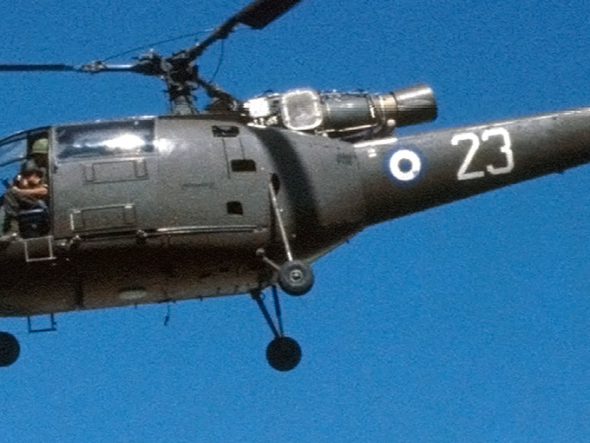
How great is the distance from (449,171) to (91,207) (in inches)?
204

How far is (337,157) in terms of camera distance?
24.2 meters

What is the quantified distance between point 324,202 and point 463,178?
6.94 ft

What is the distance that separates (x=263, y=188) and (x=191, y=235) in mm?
1276

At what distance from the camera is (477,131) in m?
24.7

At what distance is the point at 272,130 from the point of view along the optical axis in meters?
24.1

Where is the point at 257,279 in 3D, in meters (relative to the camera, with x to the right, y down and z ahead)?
(-0.50, 0.77, 23.60)

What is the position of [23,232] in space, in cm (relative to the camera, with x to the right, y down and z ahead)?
(-349, 14, 2272)

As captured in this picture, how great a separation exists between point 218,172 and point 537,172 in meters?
4.79

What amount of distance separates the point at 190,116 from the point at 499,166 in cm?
443

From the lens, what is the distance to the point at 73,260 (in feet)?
73.7

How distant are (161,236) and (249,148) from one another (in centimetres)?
187

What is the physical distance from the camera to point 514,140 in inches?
975

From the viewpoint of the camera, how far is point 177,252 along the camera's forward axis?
74.6ft

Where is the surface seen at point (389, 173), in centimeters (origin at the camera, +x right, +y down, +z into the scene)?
(130, -66, 2442)

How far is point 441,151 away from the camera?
2458 cm

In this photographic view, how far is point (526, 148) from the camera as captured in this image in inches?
977

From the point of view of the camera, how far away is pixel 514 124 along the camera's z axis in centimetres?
2483
